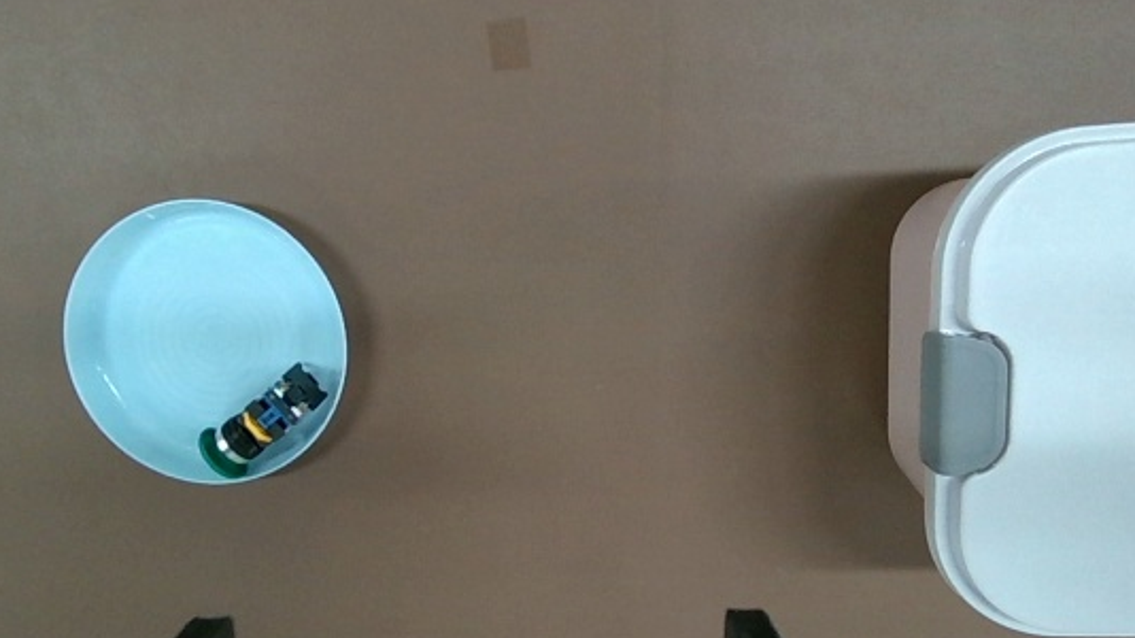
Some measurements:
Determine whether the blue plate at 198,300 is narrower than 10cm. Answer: no
